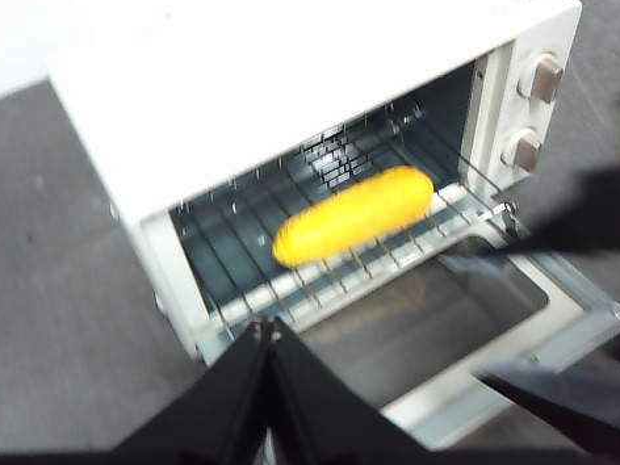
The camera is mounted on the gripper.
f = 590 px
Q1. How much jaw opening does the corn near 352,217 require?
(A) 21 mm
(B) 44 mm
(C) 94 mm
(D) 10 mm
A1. (B)

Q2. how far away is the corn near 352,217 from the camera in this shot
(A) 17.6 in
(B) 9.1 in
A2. (A)

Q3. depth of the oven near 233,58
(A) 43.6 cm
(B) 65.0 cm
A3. (A)

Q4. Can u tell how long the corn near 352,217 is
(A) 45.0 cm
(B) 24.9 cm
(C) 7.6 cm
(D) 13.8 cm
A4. (D)

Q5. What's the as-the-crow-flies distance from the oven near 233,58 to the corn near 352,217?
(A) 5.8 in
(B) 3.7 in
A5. (A)

